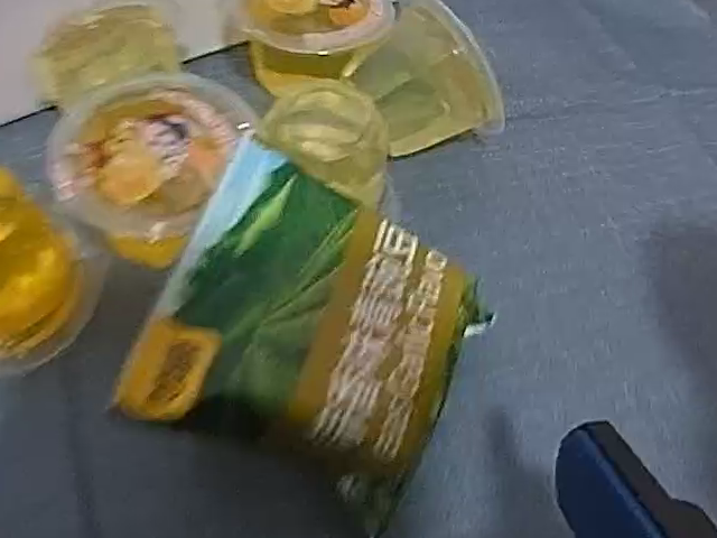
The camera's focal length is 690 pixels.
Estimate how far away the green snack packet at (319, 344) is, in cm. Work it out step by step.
True span ≈ 5.6 cm
Edge pixels: (175, 269), (439, 408)
Apparent span = √((439 − 175)² + (408 − 269)²) = 298 px
Depth = focal length × true span / apparent span = 690 × 5.6 / 298 = 13.0 cm
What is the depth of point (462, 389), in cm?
15.1
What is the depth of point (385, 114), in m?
0.180
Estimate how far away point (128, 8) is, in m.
0.179
